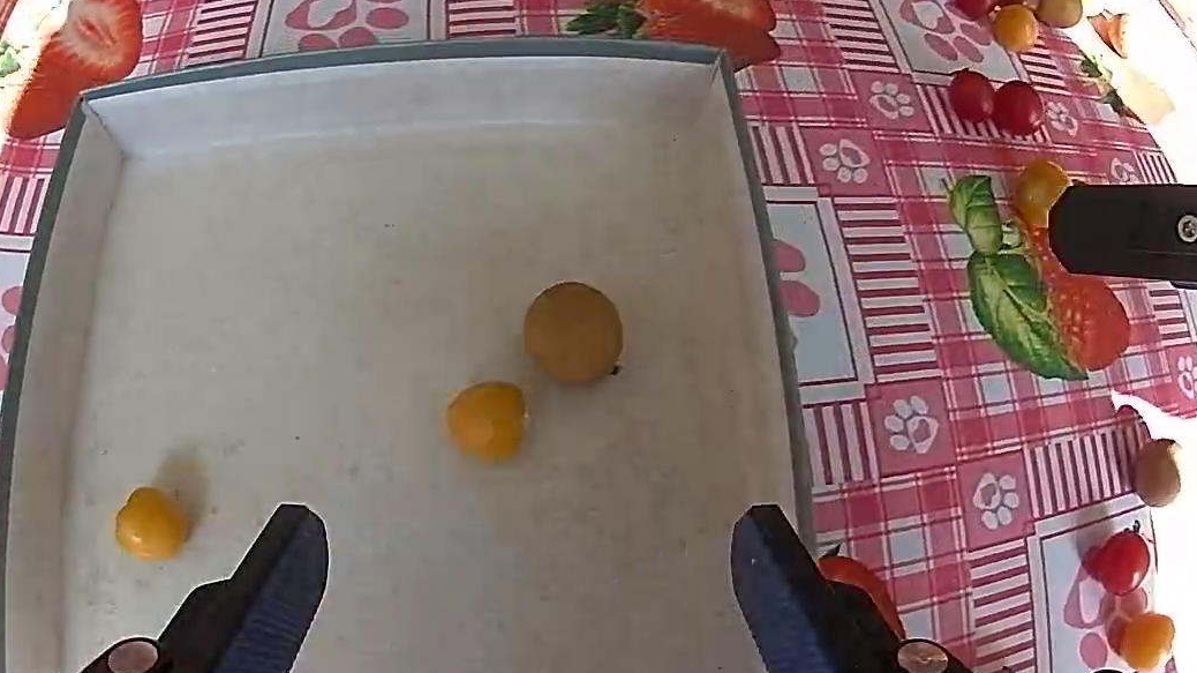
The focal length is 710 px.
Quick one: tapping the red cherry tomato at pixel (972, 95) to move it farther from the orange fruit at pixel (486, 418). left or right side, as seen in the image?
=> Left.
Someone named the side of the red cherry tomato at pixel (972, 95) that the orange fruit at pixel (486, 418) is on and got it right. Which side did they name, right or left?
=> Left.
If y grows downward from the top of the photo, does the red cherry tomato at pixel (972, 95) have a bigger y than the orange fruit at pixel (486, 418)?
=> No.
